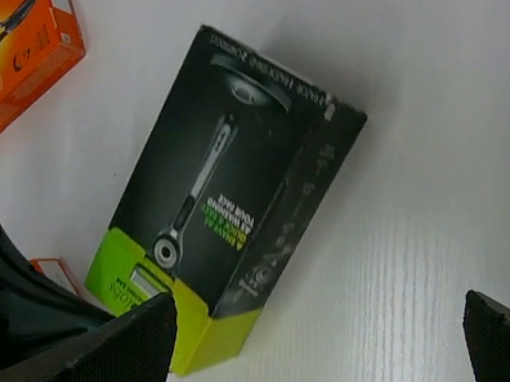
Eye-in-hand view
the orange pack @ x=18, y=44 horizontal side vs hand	left
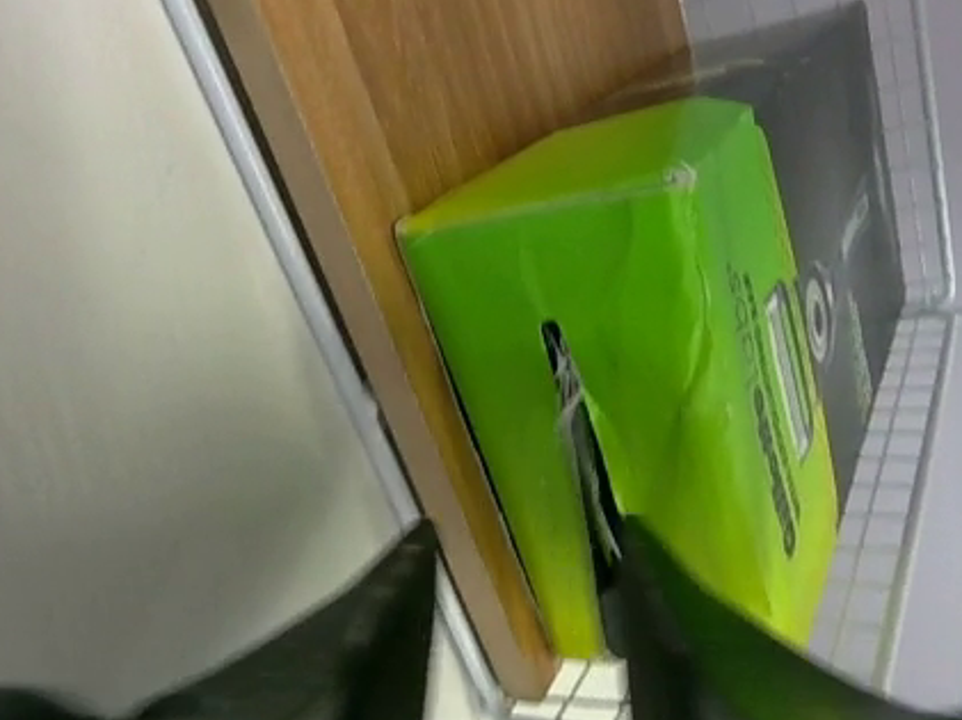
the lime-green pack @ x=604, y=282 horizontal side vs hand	right
